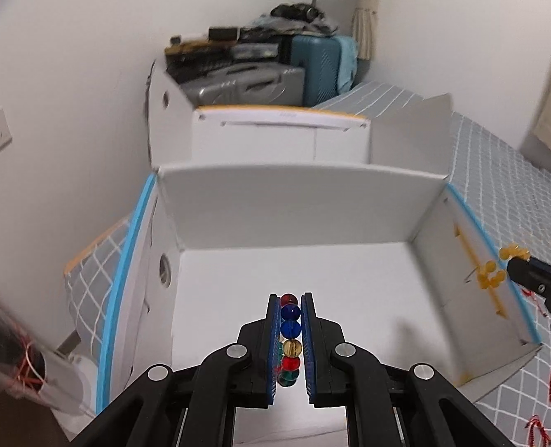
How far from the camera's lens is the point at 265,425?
173 mm

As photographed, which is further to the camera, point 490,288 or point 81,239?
point 81,239

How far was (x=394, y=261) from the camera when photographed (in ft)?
1.03

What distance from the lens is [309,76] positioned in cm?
76.7

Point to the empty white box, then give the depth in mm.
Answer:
(291,261), 307 mm

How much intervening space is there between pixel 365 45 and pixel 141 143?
96.0cm

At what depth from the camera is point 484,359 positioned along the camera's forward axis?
0.17m

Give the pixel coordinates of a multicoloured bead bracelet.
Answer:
[290, 335]

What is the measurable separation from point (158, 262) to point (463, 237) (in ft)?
1.08

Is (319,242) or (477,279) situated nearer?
(477,279)

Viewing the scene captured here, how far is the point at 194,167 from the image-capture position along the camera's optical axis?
227mm

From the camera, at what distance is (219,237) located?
297 mm

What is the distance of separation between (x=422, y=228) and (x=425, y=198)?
56mm

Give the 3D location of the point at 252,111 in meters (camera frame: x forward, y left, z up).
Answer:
(0.435, 0.045, 0.207)

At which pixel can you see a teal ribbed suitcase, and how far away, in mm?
(320,68), 759 mm

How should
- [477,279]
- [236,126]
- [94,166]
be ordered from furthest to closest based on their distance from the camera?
1. [94,166]
2. [236,126]
3. [477,279]

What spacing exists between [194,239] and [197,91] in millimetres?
366

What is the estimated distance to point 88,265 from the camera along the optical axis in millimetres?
295

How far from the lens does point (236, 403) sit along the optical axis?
0.196 feet

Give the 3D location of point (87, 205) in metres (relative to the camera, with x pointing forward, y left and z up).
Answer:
(0.600, 0.556, 0.065)
